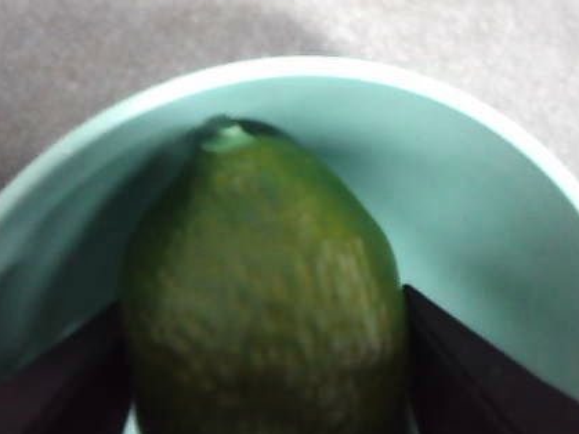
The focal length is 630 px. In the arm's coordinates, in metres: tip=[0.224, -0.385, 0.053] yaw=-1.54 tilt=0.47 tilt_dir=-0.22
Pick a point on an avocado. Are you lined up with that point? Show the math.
Avocado: pixel (264, 300)
Spot straight below the gripper: (276, 306)
Gap right in the image ~ -0.007 m
Gap up in the image ~ 0.006 m
Image right, in the arm's axes = (cos(yaw), sin(yaw)) = (cos(-1.54), sin(-1.54)) = (0.031, -1.000)
Image up, in the arm's axes = (-sin(yaw), cos(yaw)) = (1.000, 0.031)
Move = gap right * image right + gap up * image up = -0.007 * (0.031, -1.000) + 0.006 * (1.000, 0.031) = (0.006, 0.007) m
Goal = tip + move = (0.224, -0.385) + (0.006, 0.007) = (0.230, -0.378) m
Length of the move = sqrt(0.006**2 + 0.007**2) = 0.009 m
Lined up (within 0.02 m)? 0.009 < 0.02, so yes
